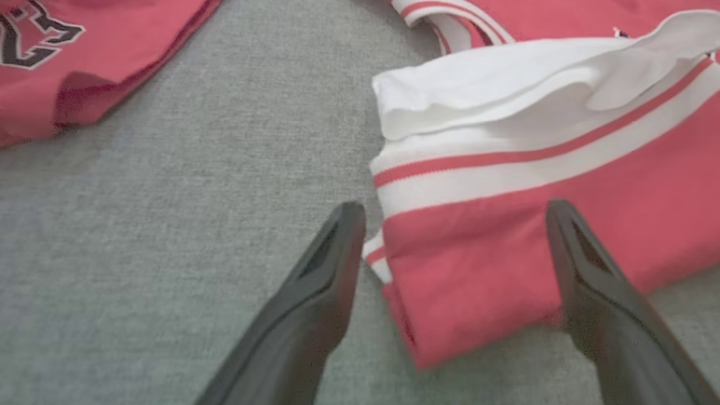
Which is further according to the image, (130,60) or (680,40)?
(130,60)

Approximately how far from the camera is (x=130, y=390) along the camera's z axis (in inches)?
4.55

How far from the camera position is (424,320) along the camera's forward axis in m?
0.11

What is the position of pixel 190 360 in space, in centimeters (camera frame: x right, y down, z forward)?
(-3.9, 3.8, 11.9)

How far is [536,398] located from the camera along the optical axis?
111 millimetres

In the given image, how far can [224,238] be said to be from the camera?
140mm

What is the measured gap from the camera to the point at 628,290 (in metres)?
0.07

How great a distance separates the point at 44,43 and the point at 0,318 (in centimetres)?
12.1

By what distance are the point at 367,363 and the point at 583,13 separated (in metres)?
0.23

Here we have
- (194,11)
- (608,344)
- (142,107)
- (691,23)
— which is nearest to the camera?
(608,344)

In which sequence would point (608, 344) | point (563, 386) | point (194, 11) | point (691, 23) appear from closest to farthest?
point (608, 344) < point (563, 386) < point (691, 23) < point (194, 11)

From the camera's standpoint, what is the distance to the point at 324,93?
18.2 cm

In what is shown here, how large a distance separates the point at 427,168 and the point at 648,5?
22.6 cm

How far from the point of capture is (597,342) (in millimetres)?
76

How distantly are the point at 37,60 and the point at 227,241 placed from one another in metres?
0.12

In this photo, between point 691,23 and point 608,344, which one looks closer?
point 608,344

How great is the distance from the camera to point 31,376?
0.387 ft

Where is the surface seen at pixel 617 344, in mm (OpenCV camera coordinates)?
(41, 23, 67)

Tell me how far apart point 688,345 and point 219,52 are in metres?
0.20

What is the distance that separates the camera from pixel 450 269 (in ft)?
0.39

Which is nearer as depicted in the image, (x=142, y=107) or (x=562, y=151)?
(x=562, y=151)

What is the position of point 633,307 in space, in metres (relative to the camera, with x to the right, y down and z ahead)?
(0.045, 0.018, 0.069)

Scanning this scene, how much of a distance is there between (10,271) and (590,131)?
0.17 meters
